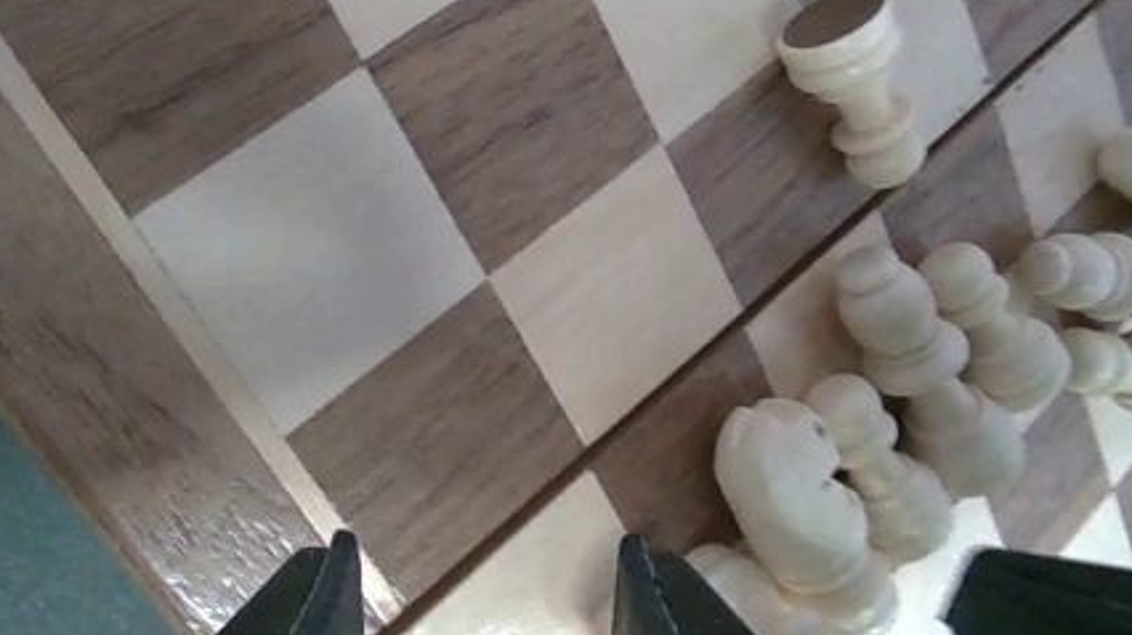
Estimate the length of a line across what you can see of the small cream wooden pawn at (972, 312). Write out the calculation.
Real size ≈ 3.0 cm
Edge pixels: (925, 258), (1048, 398)
Apparent size = sqrt((1048 - 925)^2 + (398 - 258)^2) = 186 px
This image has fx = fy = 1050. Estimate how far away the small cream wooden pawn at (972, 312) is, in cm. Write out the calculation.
Depth = focal length * real size / apparent size = 1050 * 3.0 / 186 = 16.9 cm
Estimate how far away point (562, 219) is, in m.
0.132
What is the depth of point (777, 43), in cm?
14.4
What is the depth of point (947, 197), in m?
0.166
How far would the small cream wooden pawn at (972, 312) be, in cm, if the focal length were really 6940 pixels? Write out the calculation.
Depth = focal length * real size / apparent size = 6940 * 3.0 / 186 = 111.9 cm
